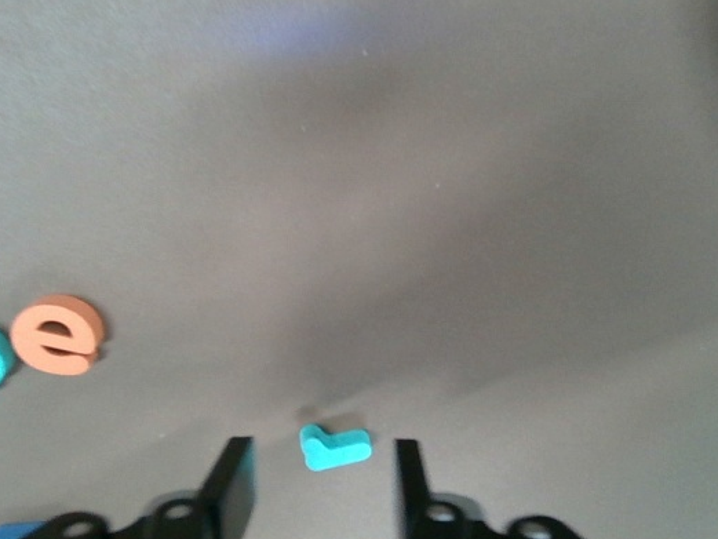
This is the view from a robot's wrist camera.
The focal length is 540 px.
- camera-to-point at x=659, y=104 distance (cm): 17.1
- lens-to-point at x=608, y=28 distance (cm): 16.1
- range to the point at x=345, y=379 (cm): 19.8
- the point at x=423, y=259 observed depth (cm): 18.3
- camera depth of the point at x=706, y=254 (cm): 19.5
